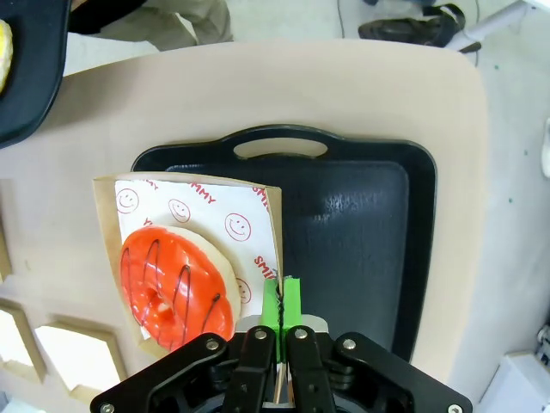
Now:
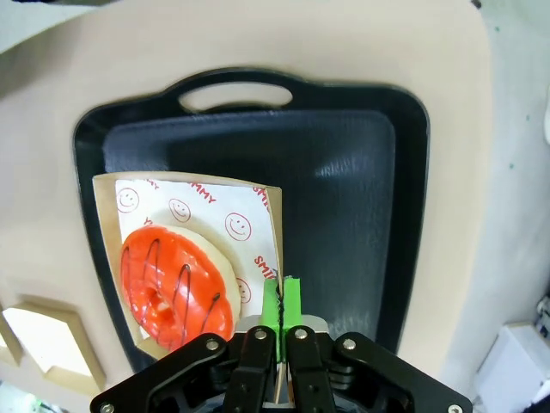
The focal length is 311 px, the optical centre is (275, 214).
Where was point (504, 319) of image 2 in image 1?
[505, 349]
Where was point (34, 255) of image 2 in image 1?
[74, 278]
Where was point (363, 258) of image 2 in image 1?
[380, 284]
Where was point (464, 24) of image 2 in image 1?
[466, 85]
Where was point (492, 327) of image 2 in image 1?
[494, 356]
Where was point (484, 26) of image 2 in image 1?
[482, 85]
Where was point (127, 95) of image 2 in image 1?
[182, 139]
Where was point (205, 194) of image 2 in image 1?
moved
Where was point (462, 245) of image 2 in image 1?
[463, 272]
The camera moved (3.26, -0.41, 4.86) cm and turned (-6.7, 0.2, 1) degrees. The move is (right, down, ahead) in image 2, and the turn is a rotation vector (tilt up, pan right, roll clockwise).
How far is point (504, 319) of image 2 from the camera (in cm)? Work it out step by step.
Same point in image 1: (505, 349)
Lens distortion: too large to triangulate
Estimated depth ≈ 130.8 cm
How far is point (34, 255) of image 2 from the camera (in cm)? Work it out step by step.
Same point in image 1: (74, 278)
Lens distortion: too large to triangulate
Estimated depth ≈ 29.5 cm
